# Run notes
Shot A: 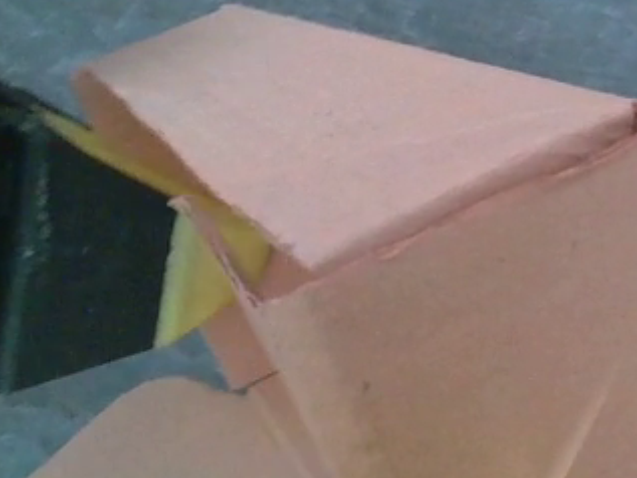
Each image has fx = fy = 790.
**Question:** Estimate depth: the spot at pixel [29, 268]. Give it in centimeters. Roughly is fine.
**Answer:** Approx. 17 cm.

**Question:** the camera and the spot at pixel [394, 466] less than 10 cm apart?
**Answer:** Yes.

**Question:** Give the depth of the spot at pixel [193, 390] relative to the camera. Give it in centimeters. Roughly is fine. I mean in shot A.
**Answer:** Approx. 30 cm.

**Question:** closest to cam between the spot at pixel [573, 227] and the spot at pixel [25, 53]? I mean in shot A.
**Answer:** The spot at pixel [573, 227].

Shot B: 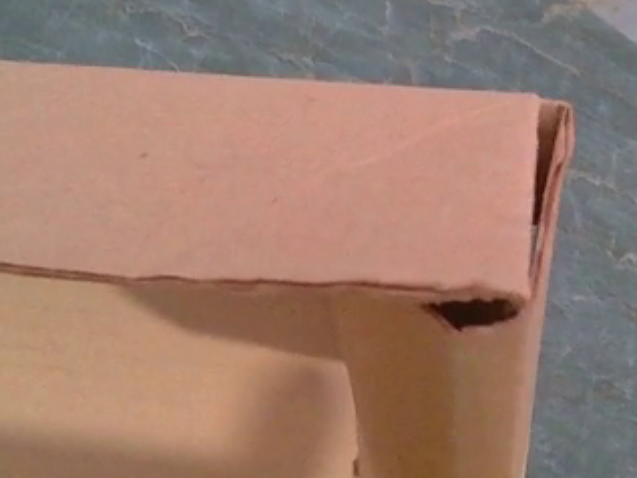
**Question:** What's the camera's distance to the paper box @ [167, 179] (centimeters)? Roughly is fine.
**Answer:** Approx. 8 cm.

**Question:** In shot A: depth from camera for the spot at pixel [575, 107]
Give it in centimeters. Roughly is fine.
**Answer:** Approx. 8 cm.

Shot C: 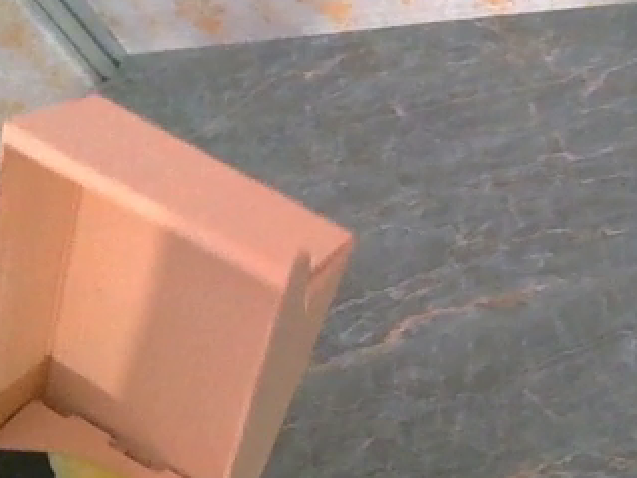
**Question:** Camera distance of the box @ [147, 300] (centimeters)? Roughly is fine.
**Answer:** Approx. 29 cm.

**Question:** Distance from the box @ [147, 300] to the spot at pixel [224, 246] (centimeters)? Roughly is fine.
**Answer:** Approx. 7 cm.

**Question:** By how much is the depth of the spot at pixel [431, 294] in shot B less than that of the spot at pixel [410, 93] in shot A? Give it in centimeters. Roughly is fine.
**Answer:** 4 cm.

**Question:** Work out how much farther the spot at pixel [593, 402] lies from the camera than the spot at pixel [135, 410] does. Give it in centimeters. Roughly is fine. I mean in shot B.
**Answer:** Approx. 13 cm.

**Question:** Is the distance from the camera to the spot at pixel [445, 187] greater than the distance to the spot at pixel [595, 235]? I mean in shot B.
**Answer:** No.

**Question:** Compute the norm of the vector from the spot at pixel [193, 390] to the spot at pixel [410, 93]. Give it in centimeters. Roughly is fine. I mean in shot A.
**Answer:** Approx. 22 cm.

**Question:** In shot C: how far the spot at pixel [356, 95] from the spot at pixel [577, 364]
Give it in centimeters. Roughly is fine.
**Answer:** Approx. 30 cm.

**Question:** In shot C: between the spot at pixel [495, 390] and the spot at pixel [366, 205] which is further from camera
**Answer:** The spot at pixel [366, 205].

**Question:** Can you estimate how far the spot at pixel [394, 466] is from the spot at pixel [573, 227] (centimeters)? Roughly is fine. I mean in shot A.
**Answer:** Approx. 3 cm.

